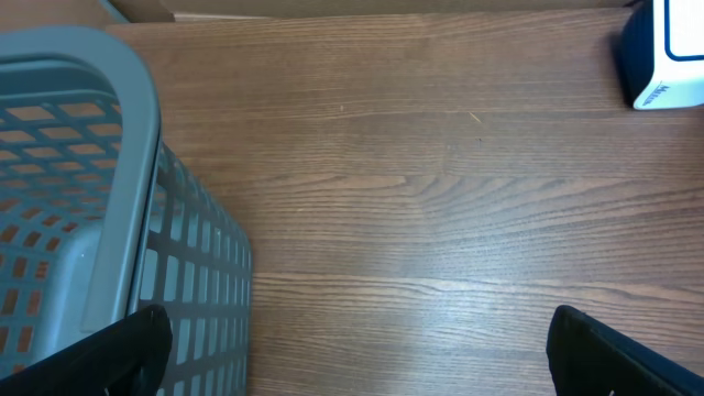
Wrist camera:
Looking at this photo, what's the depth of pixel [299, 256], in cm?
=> 42.4 centimetres
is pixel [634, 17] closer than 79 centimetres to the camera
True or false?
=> true
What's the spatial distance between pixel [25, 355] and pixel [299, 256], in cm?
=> 30.3 centimetres
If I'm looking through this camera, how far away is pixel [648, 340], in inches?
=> 14.3 inches
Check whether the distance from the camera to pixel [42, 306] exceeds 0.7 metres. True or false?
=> false
